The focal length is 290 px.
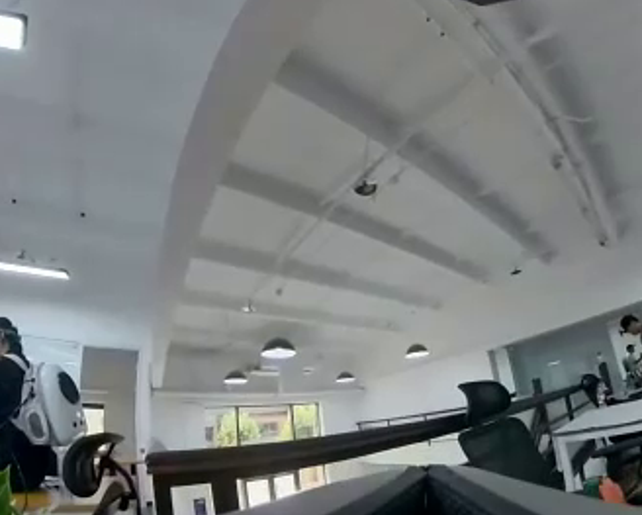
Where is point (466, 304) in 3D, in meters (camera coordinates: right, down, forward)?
(2.976, 0.911, 5.543)

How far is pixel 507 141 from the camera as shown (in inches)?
108.47

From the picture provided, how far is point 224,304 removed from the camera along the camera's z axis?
17.809 ft

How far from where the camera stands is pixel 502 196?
3507mm

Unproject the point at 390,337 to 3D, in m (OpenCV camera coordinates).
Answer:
(1.551, 1.844, 6.548)

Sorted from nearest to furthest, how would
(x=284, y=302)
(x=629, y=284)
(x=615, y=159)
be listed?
(x=615, y=159)
(x=629, y=284)
(x=284, y=302)

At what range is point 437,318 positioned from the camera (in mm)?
5942

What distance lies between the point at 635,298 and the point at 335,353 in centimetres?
636.8

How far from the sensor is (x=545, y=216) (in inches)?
145.14

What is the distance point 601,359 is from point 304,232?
209.54 inches

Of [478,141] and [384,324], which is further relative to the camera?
[384,324]

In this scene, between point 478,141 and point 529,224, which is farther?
point 529,224

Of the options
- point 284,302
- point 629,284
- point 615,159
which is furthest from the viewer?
point 284,302

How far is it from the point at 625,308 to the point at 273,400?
708.9 centimetres

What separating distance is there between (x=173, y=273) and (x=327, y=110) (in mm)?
1769

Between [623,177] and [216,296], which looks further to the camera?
[216,296]

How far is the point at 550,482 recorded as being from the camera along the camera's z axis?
74.8 cm

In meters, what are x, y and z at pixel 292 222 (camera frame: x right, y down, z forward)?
(-0.384, -0.474, 4.199)

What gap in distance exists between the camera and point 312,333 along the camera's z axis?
6619mm

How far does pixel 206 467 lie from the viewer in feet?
1.96

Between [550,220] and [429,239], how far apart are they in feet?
6.58

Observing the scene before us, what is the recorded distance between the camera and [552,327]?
3.98 m

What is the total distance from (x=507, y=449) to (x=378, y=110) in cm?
289.4
